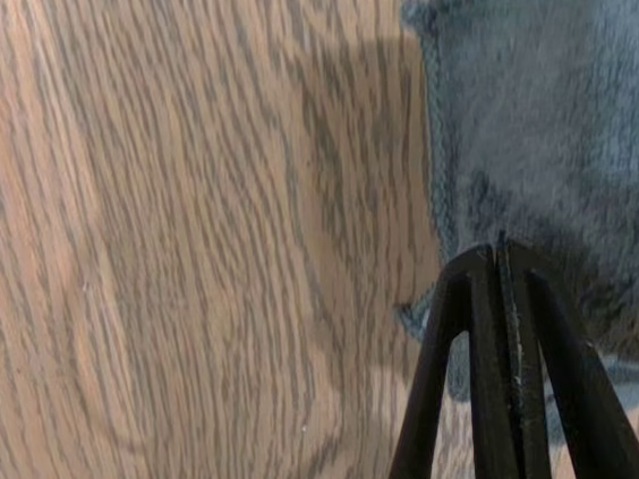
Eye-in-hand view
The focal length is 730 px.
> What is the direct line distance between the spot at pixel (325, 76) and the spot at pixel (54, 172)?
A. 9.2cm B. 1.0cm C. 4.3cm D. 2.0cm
A. 9.2cm
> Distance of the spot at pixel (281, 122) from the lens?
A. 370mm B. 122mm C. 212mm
C. 212mm
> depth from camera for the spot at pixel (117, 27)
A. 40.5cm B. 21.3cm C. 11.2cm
B. 21.3cm
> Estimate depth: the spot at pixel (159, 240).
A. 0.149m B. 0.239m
B. 0.239m
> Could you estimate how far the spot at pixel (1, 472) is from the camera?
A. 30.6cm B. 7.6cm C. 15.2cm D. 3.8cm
A. 30.6cm
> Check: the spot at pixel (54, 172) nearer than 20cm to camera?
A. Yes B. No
B. No
